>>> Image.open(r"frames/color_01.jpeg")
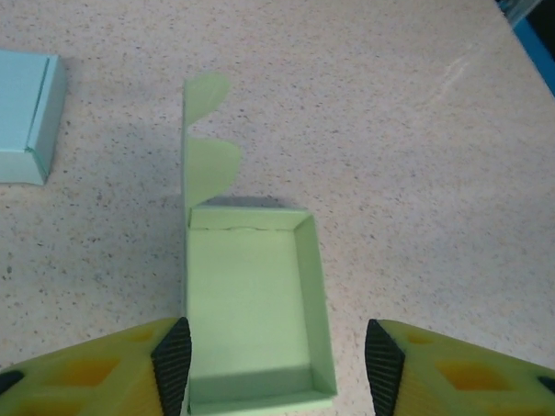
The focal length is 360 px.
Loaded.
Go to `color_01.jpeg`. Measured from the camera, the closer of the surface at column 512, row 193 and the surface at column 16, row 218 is the surface at column 16, row 218.
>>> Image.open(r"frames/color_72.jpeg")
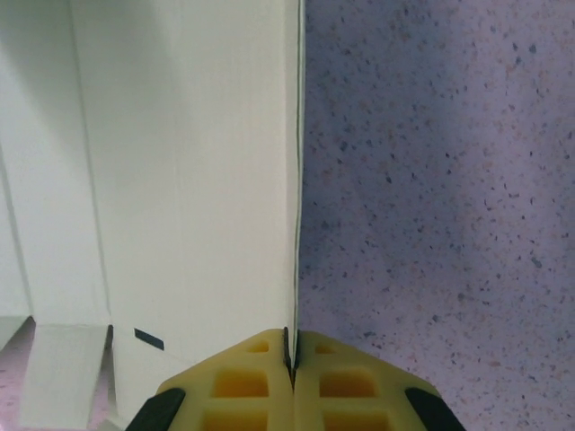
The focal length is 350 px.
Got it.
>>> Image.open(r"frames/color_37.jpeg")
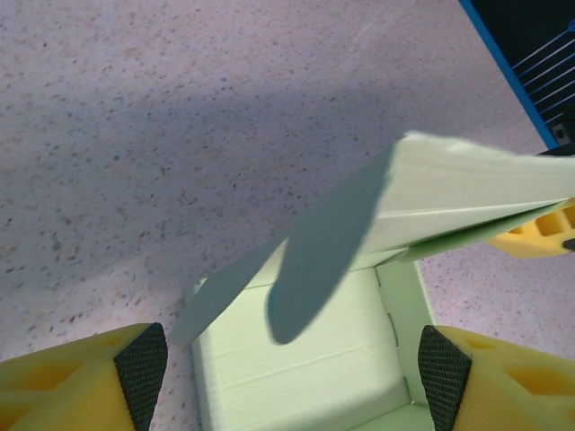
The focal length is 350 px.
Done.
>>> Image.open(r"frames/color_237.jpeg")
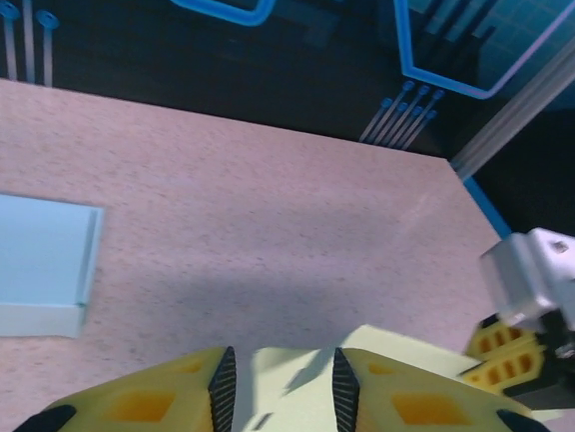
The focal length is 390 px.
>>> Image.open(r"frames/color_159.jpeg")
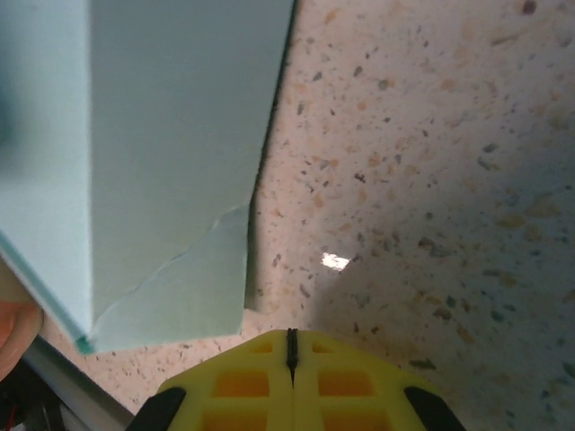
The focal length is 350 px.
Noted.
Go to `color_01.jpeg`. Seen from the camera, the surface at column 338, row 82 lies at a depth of forty-five centimetres.
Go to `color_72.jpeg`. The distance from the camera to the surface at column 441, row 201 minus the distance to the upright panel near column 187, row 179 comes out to four centimetres.
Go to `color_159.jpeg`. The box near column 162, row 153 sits eight centimetres from the camera.
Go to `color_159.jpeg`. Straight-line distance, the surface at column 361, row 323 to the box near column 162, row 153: six centimetres.
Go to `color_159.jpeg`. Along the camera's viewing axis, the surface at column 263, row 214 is ten centimetres out.
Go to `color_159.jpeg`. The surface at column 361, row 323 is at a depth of nine centimetres.
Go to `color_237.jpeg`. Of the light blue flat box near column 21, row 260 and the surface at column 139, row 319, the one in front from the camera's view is the light blue flat box near column 21, row 260.
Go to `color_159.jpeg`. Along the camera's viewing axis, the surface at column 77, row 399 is twenty-five centimetres out.
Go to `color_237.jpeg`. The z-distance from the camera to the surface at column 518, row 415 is six centimetres.
